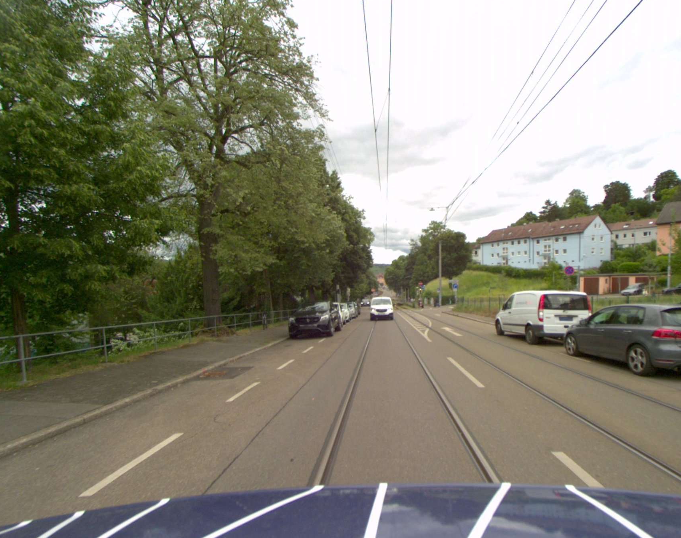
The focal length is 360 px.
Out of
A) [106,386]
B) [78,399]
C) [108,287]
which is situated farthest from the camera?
[108,287]

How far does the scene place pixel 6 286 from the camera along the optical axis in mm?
9172

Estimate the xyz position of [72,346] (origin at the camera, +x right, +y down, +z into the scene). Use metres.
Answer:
(-15.10, 4.50, 22.60)

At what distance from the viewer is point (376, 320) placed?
91.5ft

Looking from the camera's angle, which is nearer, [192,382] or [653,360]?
[653,360]

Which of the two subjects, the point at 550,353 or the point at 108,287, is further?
the point at 550,353

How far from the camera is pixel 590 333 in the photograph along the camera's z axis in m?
8.22

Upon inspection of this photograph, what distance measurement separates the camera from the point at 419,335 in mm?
16352

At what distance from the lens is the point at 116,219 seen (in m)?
9.25

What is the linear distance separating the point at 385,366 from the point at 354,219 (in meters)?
34.4

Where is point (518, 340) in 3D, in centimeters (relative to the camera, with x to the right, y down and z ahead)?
(726, 288, 1369)

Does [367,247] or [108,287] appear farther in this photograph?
[367,247]

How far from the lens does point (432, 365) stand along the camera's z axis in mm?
8867

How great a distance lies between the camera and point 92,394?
733 cm

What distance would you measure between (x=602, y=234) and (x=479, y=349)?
265 ft

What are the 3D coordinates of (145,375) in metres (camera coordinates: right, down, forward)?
(-4.51, 2.53, 9.02)

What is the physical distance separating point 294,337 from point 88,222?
363 inches

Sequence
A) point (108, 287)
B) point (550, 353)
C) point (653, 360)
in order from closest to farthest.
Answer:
point (653, 360) < point (108, 287) < point (550, 353)

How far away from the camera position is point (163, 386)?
26.5 feet

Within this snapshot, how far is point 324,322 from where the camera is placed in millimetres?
16258

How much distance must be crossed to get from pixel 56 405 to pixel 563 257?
285 feet

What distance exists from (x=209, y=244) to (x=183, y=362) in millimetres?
6644

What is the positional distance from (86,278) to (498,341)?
12.7m
